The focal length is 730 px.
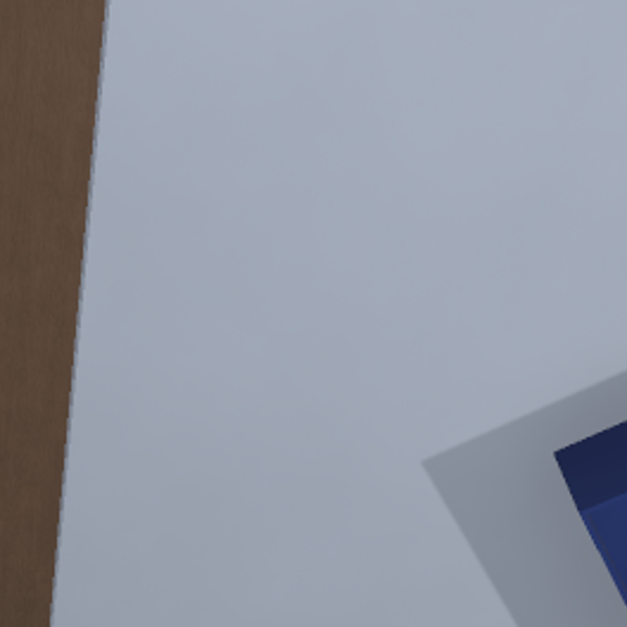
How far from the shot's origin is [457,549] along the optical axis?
311 mm

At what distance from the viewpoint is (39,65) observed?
1.10 m

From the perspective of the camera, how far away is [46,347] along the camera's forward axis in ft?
4.26

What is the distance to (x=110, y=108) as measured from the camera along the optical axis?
0.24m

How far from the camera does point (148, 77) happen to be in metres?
0.24

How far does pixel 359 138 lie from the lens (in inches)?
9.59

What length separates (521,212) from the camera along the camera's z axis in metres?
0.25
